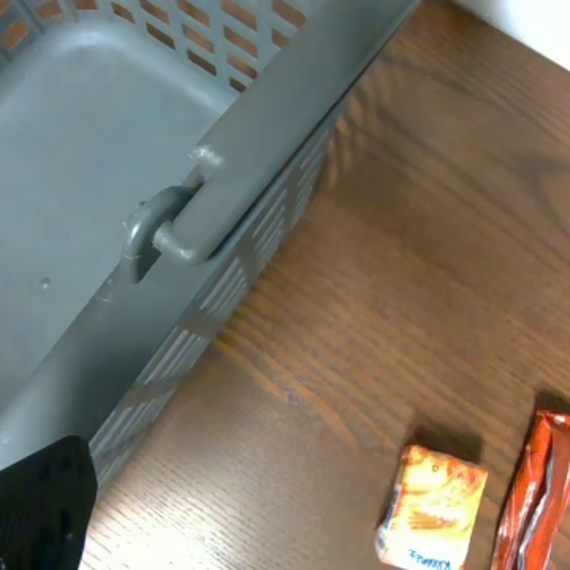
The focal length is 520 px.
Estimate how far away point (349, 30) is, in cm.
16.9
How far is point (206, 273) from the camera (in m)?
0.154
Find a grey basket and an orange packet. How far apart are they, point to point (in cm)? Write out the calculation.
Grey basket: pixel (67, 192), depth ≈ 33.4 cm
Orange packet: pixel (426, 529), depth ≈ 32.1 cm
Difference across the image ≈ 31.6 cm
Depth difference = 33.4 - 32.1 = 1.3 cm
Straight-line distance = √(difference across the image² + depth difference²) = √(31.6² + 1.3²) = 31.6 cm
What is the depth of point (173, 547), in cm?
34.1
